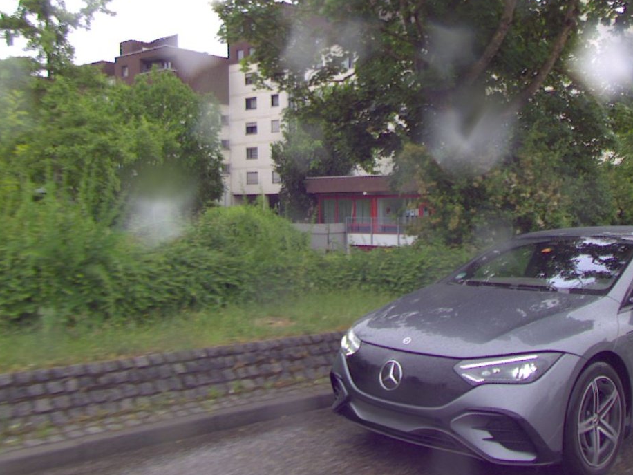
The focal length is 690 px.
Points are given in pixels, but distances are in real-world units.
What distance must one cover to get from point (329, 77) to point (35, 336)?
9.60 m

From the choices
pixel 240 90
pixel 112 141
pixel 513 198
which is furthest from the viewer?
pixel 240 90

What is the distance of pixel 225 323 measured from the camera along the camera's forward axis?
21.7 feet

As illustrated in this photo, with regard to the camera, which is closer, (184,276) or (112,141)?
(184,276)

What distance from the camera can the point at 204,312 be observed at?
7.46m

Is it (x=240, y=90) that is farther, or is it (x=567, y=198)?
(x=240, y=90)

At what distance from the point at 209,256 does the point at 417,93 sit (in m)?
5.46

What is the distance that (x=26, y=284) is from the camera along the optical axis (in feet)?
21.6

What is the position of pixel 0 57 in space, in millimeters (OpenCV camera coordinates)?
(-8594, -4705, 18752)

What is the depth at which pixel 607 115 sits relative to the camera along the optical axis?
468 inches

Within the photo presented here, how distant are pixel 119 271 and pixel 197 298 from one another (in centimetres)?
117

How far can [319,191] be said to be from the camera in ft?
169

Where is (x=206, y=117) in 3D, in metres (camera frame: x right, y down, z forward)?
(-7.84, -8.29, 49.07)

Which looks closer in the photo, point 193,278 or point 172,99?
point 193,278

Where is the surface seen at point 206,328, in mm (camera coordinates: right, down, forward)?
(-1083, 858, 6804)

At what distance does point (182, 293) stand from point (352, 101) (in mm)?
8079

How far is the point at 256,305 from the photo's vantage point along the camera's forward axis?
8.12 meters

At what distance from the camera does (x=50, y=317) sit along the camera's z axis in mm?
5947

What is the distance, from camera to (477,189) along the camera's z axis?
34.1ft

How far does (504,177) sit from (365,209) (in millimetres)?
38995

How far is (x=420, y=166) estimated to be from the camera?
1033 cm

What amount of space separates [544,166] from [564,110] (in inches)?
84.2

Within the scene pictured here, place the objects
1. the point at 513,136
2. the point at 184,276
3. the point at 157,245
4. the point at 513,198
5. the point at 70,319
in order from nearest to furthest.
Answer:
the point at 70,319
the point at 184,276
the point at 157,245
the point at 513,198
the point at 513,136
